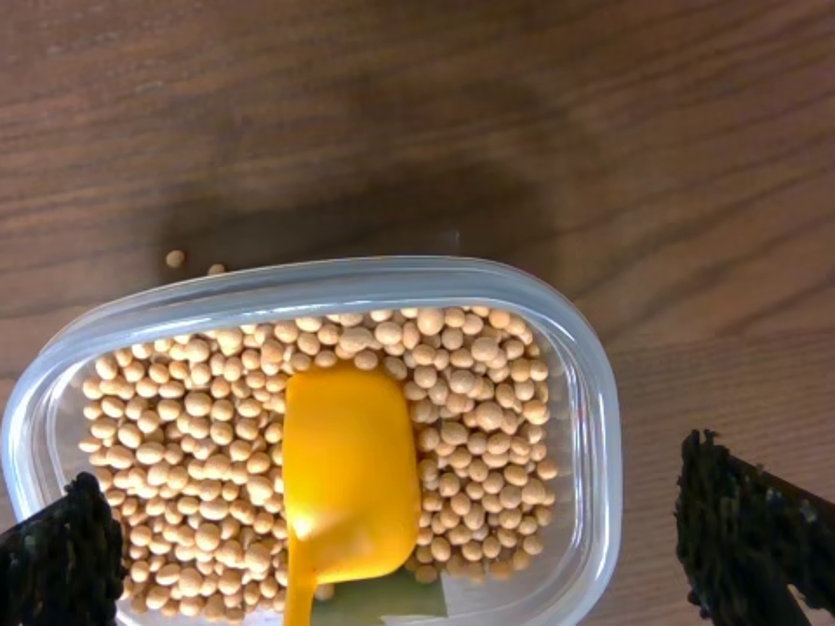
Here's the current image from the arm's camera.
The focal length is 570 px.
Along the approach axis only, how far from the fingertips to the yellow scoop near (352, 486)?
That'd be 5.0 cm.
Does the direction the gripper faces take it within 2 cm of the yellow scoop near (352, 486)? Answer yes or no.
No.
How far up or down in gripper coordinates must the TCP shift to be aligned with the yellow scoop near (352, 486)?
It's 3.8 cm down.
